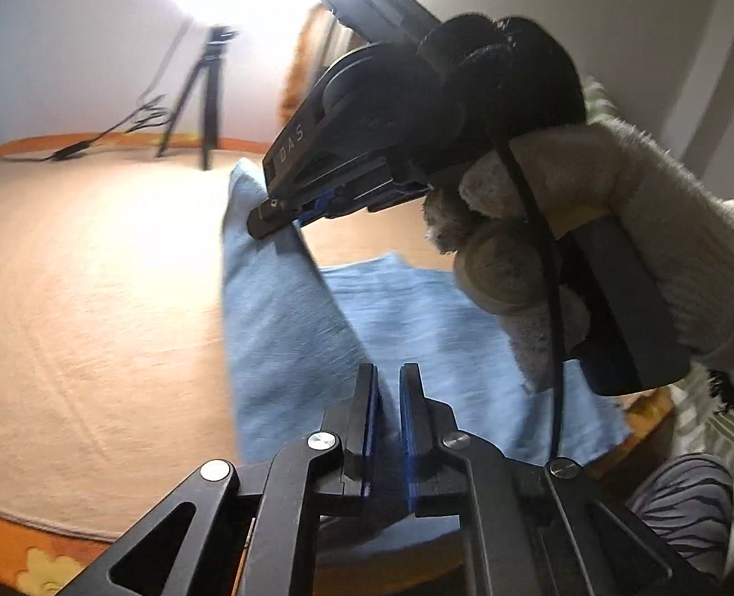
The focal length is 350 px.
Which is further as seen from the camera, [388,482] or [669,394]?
[669,394]

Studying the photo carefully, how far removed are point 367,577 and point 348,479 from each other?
0.482 feet

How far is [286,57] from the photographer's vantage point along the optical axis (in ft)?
1.49

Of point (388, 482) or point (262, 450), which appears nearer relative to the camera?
point (388, 482)

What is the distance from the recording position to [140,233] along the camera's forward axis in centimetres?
29.1

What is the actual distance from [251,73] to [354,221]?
321 mm

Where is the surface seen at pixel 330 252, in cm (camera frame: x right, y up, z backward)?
(-4.0, 4.9, -37.5)

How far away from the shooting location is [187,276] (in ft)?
0.91

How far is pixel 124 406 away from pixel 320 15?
563mm

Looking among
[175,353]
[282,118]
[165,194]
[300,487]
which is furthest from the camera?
[282,118]

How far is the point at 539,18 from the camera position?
1.543 feet

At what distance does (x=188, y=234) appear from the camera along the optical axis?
316 millimetres

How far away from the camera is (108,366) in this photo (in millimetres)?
189

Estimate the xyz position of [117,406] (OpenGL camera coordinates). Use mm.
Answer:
(-162, -71, -173)

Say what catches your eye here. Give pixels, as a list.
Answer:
- peach bed sheet (85, 276)

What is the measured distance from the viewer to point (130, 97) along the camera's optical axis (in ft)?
1.37

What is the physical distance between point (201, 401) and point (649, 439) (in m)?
0.54

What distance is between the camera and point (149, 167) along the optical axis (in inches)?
15.20
